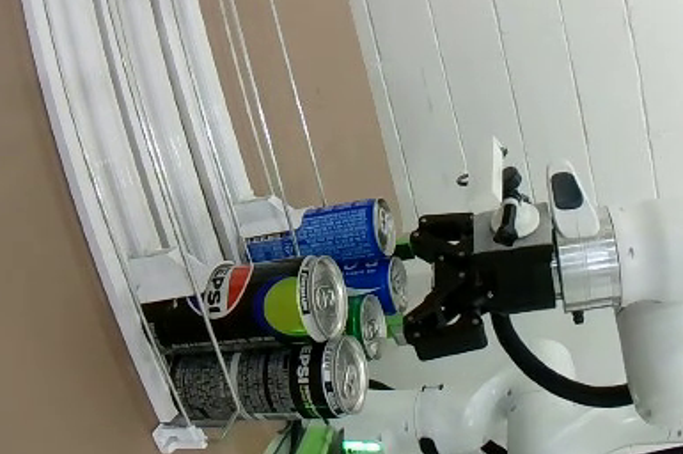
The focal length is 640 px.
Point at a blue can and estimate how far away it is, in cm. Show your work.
Location: (350, 231)
Edge pixels: (246, 246), (394, 225)
Size in pixels = √((394 − 246)² + (246 − 225)²) = 149 px
Physical size ≈ 13.3 cm
Depth = focal length × physical size ÷ size in pixels = 640 × 13.3 ÷ 149 = 57.1 cm
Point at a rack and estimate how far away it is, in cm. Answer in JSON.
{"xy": [130, 0], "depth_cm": 44.5}
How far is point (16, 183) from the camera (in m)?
0.33
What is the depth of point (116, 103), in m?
0.42
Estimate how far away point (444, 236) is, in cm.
58.1
